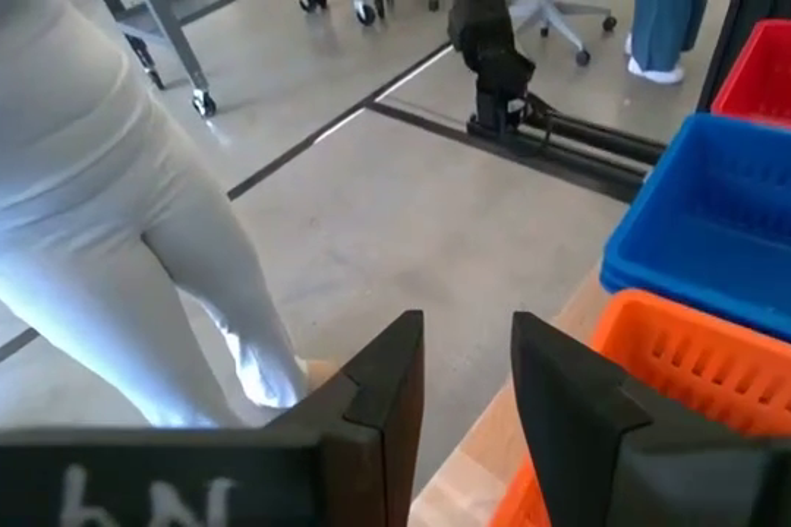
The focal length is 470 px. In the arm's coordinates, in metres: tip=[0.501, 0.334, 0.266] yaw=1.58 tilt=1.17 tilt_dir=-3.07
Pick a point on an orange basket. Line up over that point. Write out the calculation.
Orange basket: at (717, 382)
Where the gripper would land: (491, 505)
Offset right in the image: about 0.079 m
Offset up in the image: about 0.018 m
Image right, in the arm's axes = (cos(yaw), sin(yaw)) = (cos(1.58), sin(1.58)) = (-0.009, 1.000)
Image up, in the arm's axes = (-sin(yaw), cos(yaw)) = (-1.000, -0.009)
Move = offset right * image right + offset up * image up = 0.079 * (-0.009, 1.000) + 0.018 * (-1.000, -0.009) = (-0.019, 0.079) m
Goal = tip + move = (0.501, 0.334) + (-0.019, 0.079) = (0.482, 0.413) m
Distance to move = sqrt((-0.019)^2 + 0.079^2) = 0.081 m
Lined up to begin with (within 0.02 m)? 0.081 >= 0.02, so no
